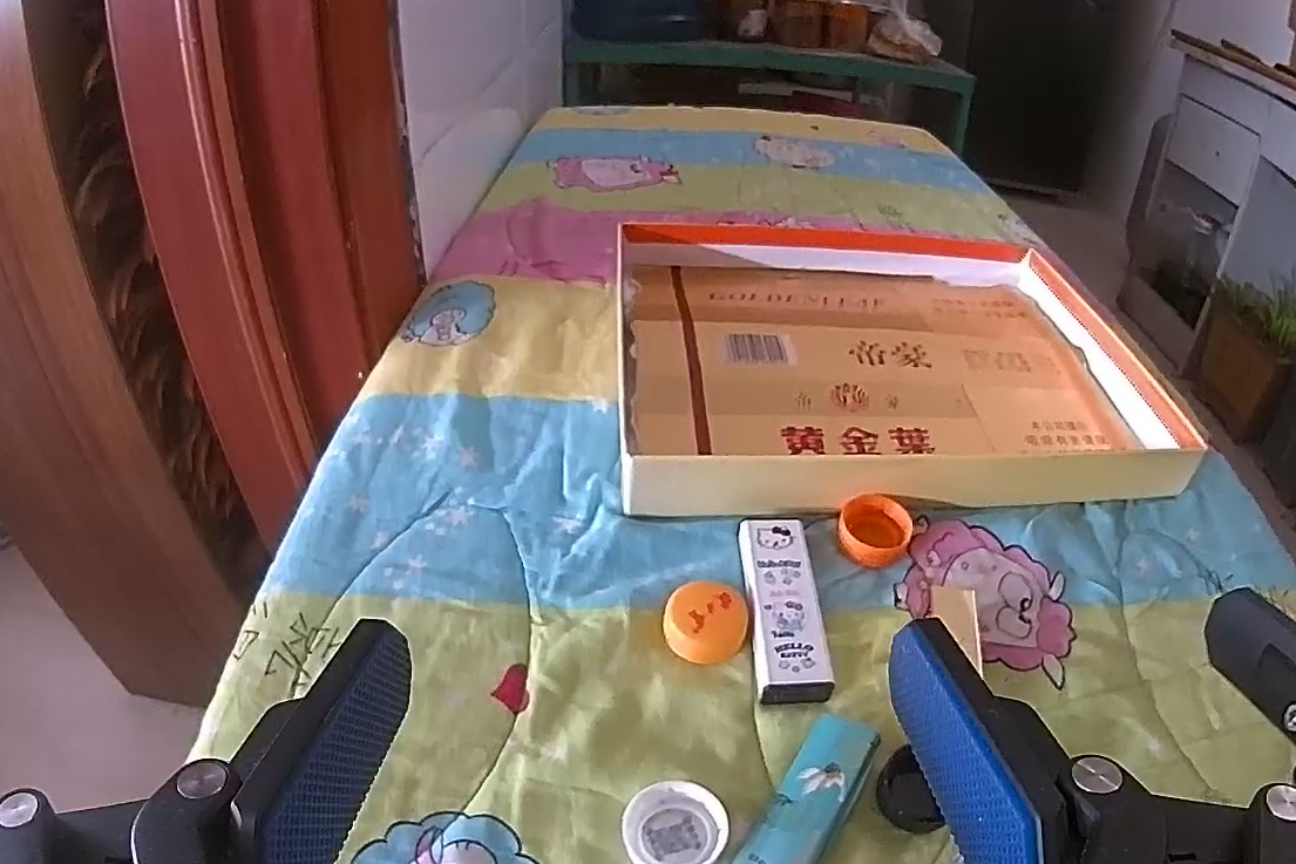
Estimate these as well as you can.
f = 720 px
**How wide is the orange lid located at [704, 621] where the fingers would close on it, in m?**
0.030 m.

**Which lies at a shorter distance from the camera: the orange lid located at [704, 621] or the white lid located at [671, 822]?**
The white lid.

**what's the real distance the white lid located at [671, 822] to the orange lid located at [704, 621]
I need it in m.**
0.072 m.

